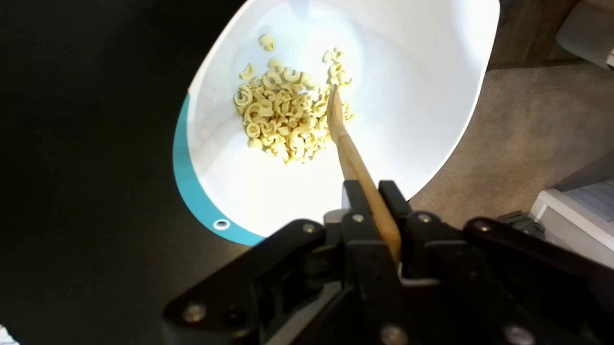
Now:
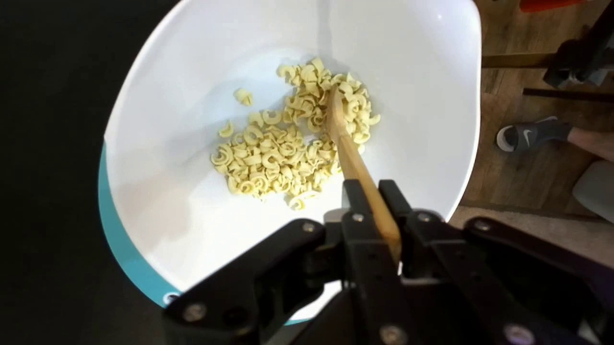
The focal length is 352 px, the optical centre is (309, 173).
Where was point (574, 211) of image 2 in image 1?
[557, 57]
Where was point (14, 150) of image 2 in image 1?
[40, 128]
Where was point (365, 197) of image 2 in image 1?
on the gripper
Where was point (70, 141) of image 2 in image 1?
[88, 109]
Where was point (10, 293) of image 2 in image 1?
[83, 244]
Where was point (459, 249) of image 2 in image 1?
on the gripper
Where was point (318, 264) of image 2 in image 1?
on the gripper
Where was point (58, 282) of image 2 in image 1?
[118, 228]
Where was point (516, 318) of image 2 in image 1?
on the gripper
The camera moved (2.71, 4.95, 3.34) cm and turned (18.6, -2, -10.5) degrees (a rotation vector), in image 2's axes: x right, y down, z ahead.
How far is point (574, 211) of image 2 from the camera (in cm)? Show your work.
In image 1: (557, 57)
Lens distortion: small
Without the rotation = (557, 57) rotated by (-18.6, 2, 10.5) degrees = (574, 220)
Shift in y = 220 − 211 = 9 px, too small to triangulate
Depth ≈ 168.5 cm
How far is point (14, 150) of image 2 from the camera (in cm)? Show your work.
In image 1: (40, 128)
Lens distortion: small
Without the rotation = (40, 128) rotated by (-18.6, 2, 10.5) degrees = (63, 196)
Shift in x = 63 − 14 = 49 px
Pixels from centre = 63 − 309 = -246 px
Depth = (focal length × move right − pixels from centre × move ahead) / shift = (352 × 2.71 − (-246) × 3.34) / 49 = (953.92 − (-821.64)) / 49 = 1775.56 / 49 = 36.2 cm
